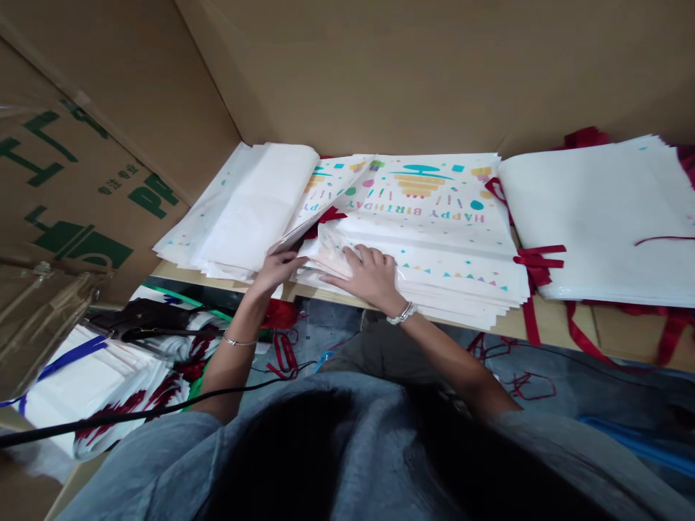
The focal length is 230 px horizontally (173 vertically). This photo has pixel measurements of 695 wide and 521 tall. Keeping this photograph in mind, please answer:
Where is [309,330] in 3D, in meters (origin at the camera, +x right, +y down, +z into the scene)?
(-0.195, 0.473, 1.137)

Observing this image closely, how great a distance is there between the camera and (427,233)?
0.501 meters

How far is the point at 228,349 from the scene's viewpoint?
34.4 centimetres

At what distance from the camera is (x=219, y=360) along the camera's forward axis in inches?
13.40

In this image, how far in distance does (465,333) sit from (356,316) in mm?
505

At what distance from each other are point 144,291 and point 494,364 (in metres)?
1.535

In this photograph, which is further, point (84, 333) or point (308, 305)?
point (308, 305)

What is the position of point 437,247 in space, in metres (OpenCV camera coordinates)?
(0.176, -0.034, 0.478)

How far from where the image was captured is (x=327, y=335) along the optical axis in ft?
3.631

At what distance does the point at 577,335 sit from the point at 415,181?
53.4cm

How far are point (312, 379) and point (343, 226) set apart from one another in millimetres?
404

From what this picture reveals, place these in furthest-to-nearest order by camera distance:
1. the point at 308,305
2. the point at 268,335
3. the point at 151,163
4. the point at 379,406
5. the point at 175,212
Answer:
the point at 308,305 → the point at 268,335 → the point at 175,212 → the point at 151,163 → the point at 379,406

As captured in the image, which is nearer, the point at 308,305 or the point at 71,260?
the point at 71,260

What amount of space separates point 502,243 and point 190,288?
140.8 cm

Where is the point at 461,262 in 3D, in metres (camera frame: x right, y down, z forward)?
(0.211, 0.007, 0.459)

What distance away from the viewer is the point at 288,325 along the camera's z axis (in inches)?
40.66

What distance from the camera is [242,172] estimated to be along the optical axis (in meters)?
0.582

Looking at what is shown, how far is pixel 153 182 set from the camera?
439 millimetres

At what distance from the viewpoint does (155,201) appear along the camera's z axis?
1.490 feet

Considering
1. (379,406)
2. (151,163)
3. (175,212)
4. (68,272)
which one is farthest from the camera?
(175,212)

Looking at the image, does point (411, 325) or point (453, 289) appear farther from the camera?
point (453, 289)

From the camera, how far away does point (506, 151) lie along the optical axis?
61.8cm

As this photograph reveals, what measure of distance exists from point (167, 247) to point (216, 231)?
14.5cm
